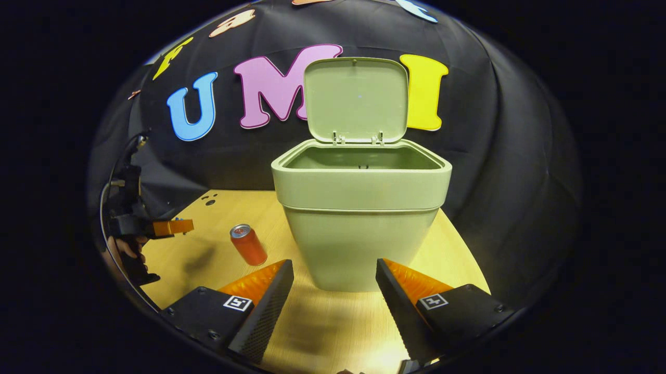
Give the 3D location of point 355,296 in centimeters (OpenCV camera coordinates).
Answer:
(4.4, 22.9, 26.9)

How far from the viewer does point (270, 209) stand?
0.604 metres

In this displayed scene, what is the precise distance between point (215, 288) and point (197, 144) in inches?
25.09

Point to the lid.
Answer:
[356, 98]

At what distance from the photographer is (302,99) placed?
16.36 inches

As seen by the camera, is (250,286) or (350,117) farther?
(350,117)

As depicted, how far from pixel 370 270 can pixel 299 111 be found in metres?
0.493

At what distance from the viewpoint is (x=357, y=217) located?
159mm

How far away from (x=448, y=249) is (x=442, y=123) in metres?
0.430

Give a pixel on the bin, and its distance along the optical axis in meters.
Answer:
(359, 228), 0.168 meters

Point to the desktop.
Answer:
[208,270]

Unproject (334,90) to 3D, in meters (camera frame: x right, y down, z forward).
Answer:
(0.003, -0.211, 0.250)

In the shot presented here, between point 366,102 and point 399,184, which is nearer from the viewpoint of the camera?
point 399,184

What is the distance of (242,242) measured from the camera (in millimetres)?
304

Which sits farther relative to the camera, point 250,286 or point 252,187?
point 252,187

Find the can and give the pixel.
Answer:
[249, 244]

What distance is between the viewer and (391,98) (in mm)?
247

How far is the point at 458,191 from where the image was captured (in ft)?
1.871

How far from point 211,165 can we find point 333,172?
0.749 metres

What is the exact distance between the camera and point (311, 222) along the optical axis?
0.171m

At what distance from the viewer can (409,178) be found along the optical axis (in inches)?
5.20
